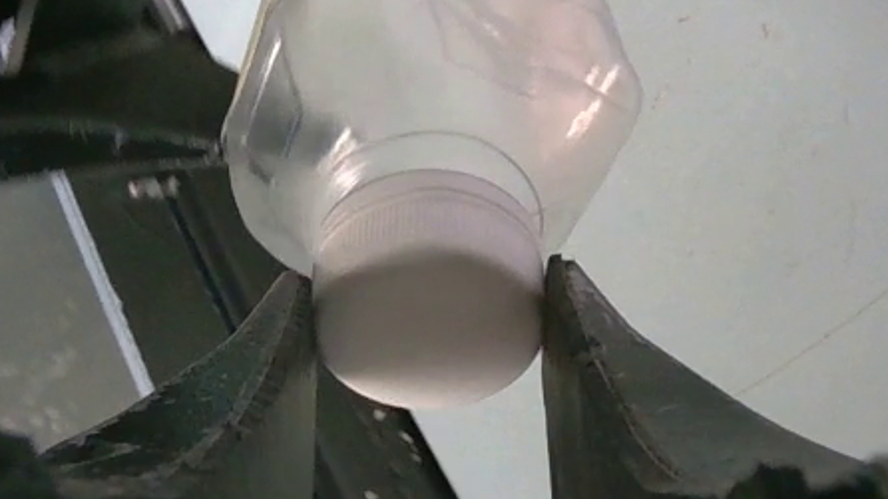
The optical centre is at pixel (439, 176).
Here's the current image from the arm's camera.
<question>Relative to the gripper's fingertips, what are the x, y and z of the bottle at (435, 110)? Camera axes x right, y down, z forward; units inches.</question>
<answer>(0.0, -1.2, 0.4)</answer>
